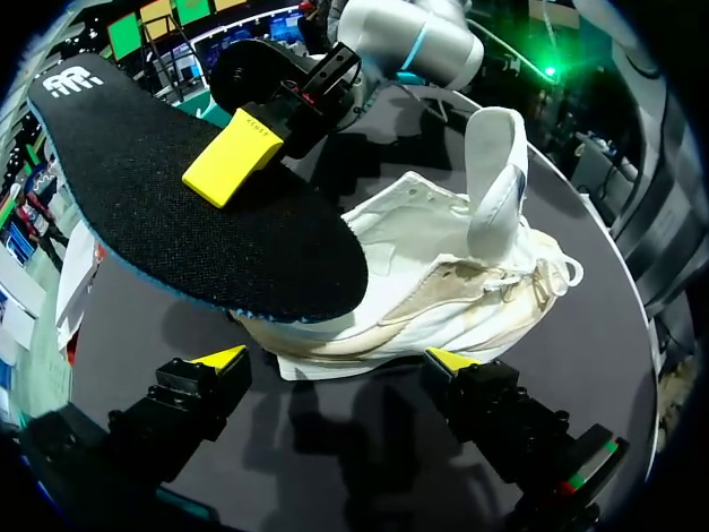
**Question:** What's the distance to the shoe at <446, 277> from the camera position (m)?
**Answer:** 0.10 m or so.

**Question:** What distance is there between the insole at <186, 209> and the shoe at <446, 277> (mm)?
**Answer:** 109 mm

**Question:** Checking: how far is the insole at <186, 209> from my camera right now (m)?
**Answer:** Around 0.07 m.

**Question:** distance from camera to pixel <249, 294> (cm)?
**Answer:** It's 7 cm away.

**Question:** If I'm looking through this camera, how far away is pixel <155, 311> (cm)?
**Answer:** It's 22 cm away.

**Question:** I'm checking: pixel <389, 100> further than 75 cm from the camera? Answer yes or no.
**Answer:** no

